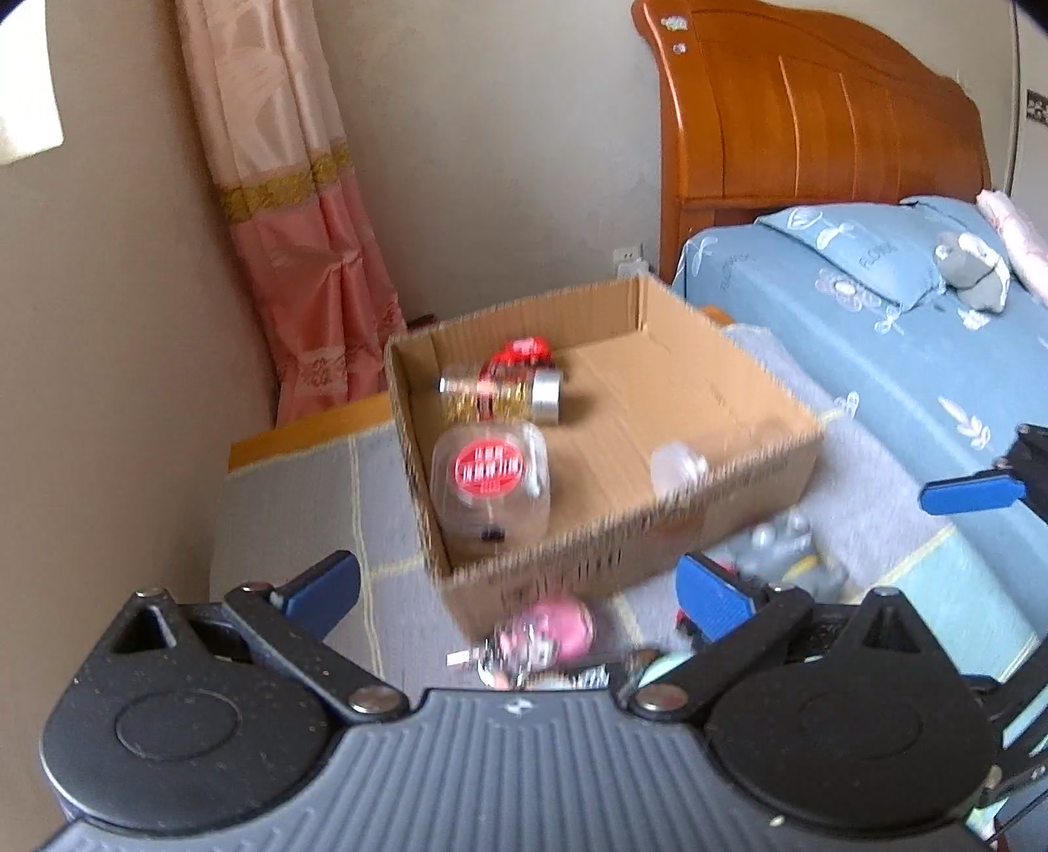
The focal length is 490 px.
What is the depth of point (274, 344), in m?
0.810
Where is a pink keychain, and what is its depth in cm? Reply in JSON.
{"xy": [551, 634], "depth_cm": 25.3}
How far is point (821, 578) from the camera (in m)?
0.238
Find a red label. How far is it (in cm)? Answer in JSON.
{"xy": [489, 465], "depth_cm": 30.5}
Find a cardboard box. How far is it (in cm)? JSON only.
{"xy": [653, 374], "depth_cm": 42.8}
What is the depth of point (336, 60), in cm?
73.2
